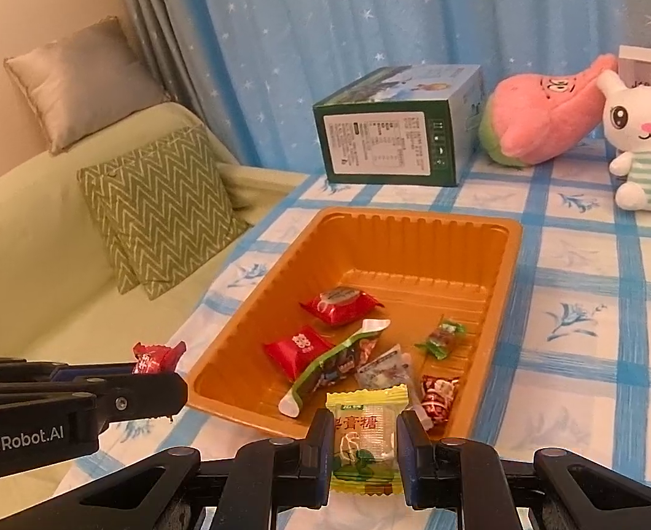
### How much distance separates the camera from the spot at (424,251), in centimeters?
Looks like 45.9 cm.

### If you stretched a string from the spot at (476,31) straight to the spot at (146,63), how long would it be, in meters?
Roughly 1.155 m in a straight line.

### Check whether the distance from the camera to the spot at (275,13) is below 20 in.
no

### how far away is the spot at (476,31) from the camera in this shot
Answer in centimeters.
Close to 82.1 cm.

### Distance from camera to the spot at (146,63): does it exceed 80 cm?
yes

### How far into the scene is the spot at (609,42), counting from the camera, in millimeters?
Somewhere near 651 mm.

